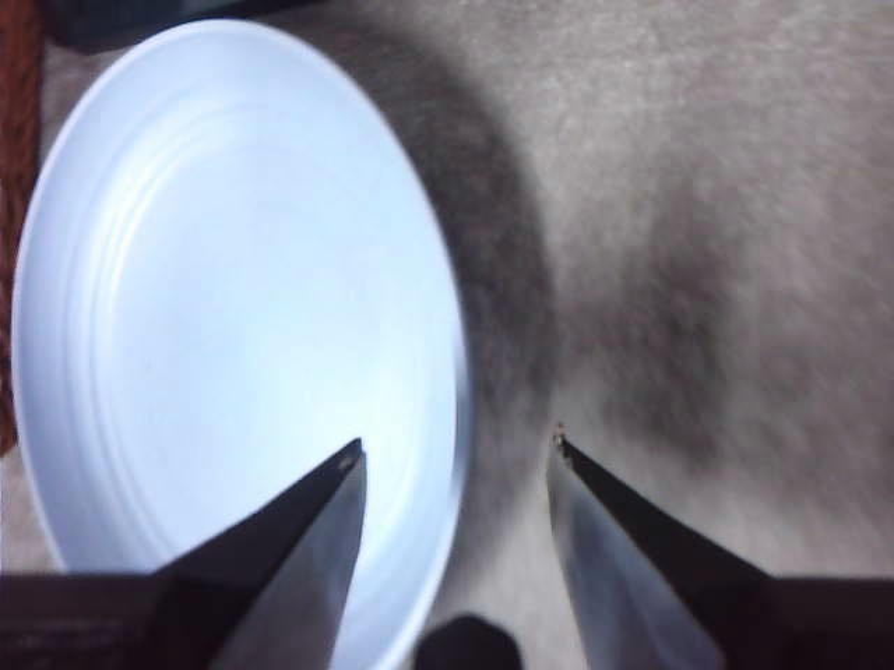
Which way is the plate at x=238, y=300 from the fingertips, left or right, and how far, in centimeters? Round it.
left: 7 cm
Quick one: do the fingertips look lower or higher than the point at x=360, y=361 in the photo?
lower
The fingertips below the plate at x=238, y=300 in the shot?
yes
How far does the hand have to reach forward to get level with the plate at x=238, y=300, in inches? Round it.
4 in
